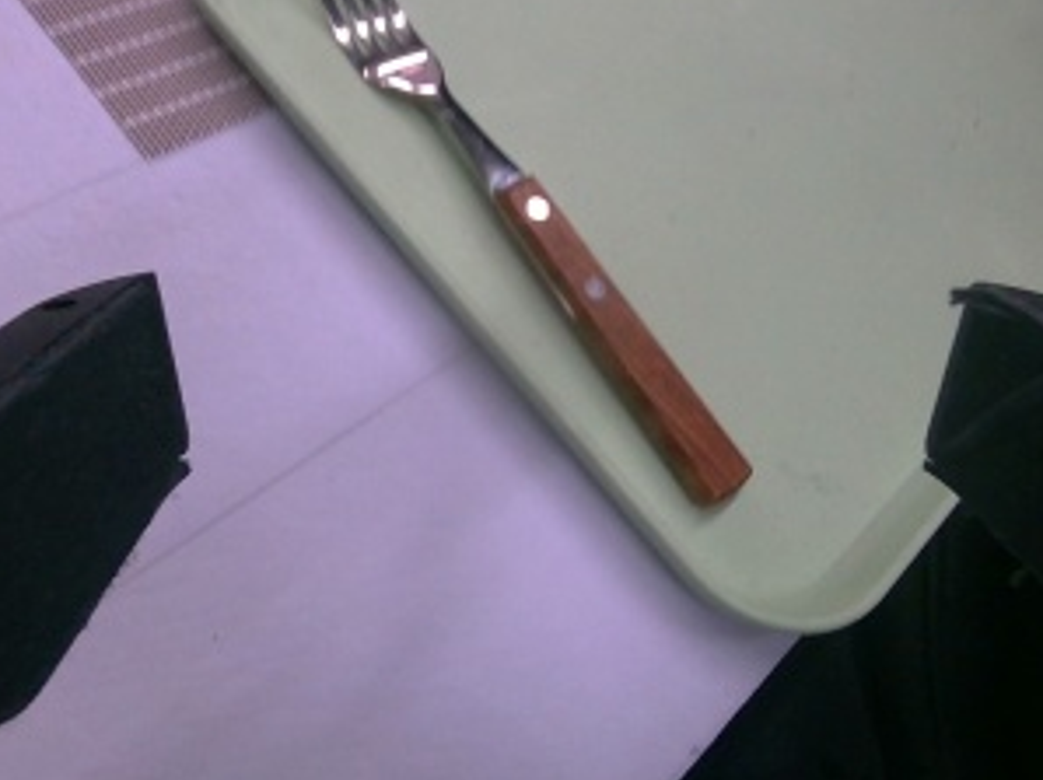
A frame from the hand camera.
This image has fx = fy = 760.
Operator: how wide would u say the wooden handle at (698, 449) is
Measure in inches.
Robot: 0.6
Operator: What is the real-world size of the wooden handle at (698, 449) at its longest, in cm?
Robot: 10.3
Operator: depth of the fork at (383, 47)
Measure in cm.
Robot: 23.0
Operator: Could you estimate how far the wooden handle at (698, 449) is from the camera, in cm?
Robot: 18.9
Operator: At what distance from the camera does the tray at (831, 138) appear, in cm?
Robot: 26.1
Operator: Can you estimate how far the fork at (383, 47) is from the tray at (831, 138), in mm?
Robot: 154
